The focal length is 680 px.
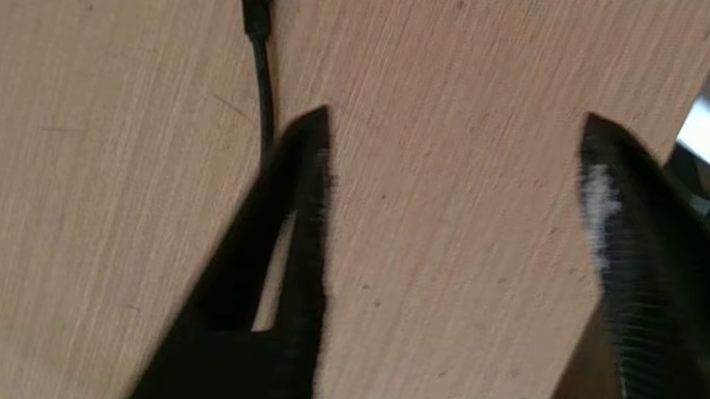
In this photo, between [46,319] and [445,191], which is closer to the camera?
[445,191]

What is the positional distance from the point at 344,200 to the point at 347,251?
0.078 feet

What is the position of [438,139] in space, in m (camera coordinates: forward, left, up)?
(0.289, -0.037, 0.026)

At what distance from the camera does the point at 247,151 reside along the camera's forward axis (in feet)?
1.040

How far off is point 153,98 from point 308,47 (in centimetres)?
8.3

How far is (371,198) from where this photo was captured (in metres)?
0.303

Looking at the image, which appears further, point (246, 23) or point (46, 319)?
point (46, 319)

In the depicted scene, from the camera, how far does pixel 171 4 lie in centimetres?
31.6

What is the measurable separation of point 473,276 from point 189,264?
0.138 m

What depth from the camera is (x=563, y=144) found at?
0.274 metres

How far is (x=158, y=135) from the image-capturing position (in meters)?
0.330

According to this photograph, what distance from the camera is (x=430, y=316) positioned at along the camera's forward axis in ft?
1.006

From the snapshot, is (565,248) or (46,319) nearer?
(565,248)

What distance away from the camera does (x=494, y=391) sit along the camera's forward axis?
0.997ft

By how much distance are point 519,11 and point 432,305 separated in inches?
5.27

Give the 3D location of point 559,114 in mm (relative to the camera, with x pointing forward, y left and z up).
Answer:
(272, -85, 35)

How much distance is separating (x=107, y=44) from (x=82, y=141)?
1.99 inches

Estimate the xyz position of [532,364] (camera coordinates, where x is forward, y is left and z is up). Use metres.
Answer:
(0.296, -0.079, -0.073)

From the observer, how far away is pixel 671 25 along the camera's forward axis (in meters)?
0.253

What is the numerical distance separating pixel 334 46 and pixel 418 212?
8.3 cm

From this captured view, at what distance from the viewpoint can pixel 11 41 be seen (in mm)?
345
